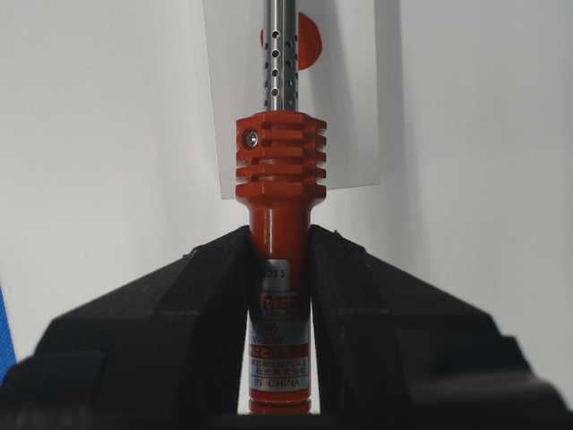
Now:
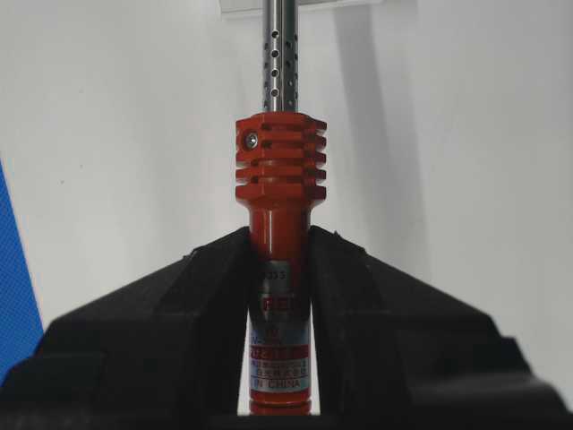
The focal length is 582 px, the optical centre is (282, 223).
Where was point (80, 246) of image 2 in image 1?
hidden
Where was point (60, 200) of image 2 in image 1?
hidden
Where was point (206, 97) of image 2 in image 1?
hidden
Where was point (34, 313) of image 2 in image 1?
out of view
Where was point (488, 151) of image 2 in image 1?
hidden
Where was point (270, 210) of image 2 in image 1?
moved
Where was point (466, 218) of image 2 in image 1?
hidden
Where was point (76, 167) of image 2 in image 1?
hidden
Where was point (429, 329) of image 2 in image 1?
on the gripper
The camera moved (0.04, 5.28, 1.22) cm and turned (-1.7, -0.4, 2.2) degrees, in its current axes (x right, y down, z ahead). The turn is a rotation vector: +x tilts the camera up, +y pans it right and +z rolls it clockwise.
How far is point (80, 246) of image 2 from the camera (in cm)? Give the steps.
In image 1: hidden, so can't triangulate
Depth by eye ≈ 21.3 cm
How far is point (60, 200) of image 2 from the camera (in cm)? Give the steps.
In image 1: hidden, so can't triangulate
Depth by eye ≈ 20.8 cm
